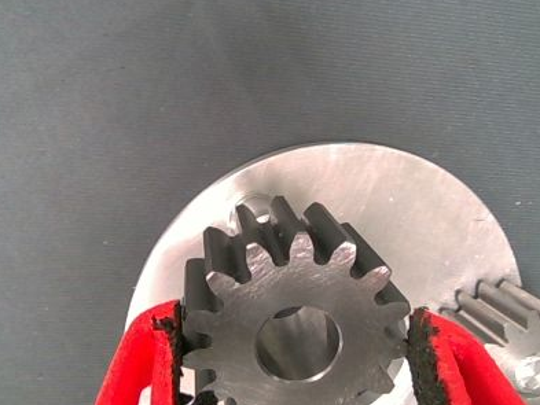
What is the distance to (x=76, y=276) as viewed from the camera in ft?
0.55

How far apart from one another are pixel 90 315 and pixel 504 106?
15.4cm

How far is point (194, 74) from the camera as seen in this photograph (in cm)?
16.2

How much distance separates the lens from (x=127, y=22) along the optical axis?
155 mm

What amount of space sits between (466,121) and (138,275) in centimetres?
12.0

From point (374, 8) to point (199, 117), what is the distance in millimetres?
64

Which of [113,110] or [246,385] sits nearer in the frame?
[246,385]

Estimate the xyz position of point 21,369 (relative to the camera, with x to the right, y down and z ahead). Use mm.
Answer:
(-81, 55, 171)

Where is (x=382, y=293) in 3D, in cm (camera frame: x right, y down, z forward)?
(2.1, 1.7, 10.0)

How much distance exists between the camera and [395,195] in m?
0.17

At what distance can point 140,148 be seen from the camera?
6.43 inches

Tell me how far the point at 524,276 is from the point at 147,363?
0.16 m

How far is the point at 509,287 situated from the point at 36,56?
16.7cm

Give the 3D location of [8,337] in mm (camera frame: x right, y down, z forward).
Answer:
(-84, 43, 168)

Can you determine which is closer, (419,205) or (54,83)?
(54,83)

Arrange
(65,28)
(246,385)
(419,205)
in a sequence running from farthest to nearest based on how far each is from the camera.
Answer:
(419,205)
(65,28)
(246,385)

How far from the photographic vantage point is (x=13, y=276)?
164 millimetres

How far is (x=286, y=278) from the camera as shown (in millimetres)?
93

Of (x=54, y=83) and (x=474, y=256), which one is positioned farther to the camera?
(x=474, y=256)

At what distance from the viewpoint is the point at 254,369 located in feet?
0.32

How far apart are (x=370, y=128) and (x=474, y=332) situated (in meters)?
0.07

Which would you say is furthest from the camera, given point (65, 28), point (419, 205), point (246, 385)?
point (419, 205)

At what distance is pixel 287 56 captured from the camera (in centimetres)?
16.6
